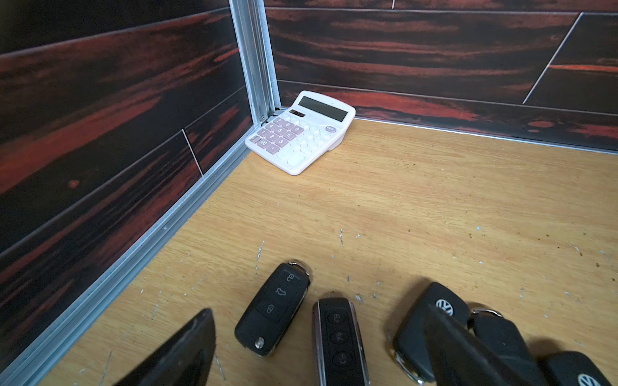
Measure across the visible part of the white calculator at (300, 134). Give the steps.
Actual size ≈ 14.7 cm
Edges: (268, 161), (340, 101)
Apparent size = √((340 − 268)² + (161 − 101)²) = 94 px
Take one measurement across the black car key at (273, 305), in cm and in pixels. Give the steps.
Actual size ≈ 3.5 cm
Edges: (256, 294), (293, 318)
Apparent size = √((293 − 256)² + (318 − 294)²) = 44 px
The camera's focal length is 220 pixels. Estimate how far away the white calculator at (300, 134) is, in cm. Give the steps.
Distance = focal length × actual size ÷ apparent size = 220 × 14.7 ÷ 94 = 34.4 cm
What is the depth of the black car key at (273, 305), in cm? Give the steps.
Distance = focal length × actual size ÷ apparent size = 220 × 3.5 ÷ 44 = 17.5 cm
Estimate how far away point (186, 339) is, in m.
0.076
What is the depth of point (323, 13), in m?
0.348
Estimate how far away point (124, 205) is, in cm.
26.4
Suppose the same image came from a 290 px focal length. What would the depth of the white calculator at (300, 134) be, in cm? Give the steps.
Distance = focal length × actual size ÷ apparent size = 290 × 14.7 ÷ 94 = 45.4 cm
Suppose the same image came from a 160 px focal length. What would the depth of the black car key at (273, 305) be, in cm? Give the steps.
Distance = focal length × actual size ÷ apparent size = 160 × 3.5 ÷ 44 = 12.7 cm
